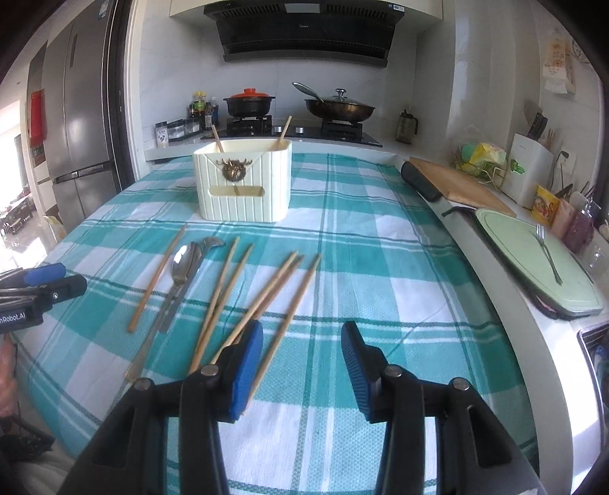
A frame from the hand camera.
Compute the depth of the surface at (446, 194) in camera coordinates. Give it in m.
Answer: The surface at (446, 194) sits about 0.388 metres away.
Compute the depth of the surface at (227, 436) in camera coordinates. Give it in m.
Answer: The surface at (227, 436) sits about 0.139 metres away.
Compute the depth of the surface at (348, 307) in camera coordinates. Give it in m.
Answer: The surface at (348, 307) sits about 0.255 metres away.
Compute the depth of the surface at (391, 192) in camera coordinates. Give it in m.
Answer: The surface at (391, 192) sits about 0.541 metres away.
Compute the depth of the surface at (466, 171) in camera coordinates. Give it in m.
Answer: The surface at (466, 171) sits about 0.649 metres away.
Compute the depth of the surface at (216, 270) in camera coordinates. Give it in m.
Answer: The surface at (216, 270) sits about 0.293 metres away.
